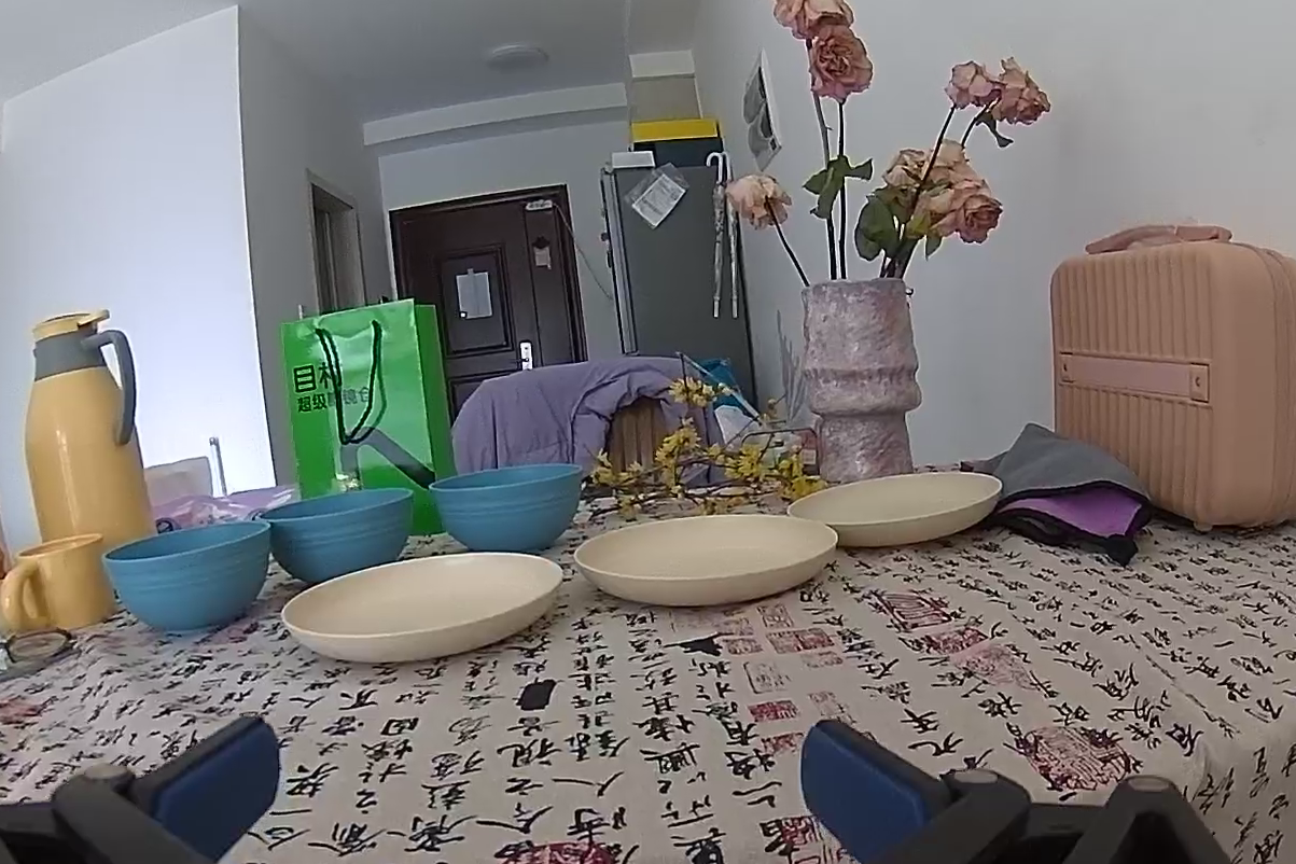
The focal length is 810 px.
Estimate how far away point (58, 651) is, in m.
0.559
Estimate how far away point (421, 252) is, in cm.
499.2
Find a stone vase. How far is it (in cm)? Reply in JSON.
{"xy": [861, 358], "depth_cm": 79.2}
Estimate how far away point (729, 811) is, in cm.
27.7
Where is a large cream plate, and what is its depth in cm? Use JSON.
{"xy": [447, 596], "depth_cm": 60.6}
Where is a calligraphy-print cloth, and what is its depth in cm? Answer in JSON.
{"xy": [597, 776], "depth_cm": 31.8}
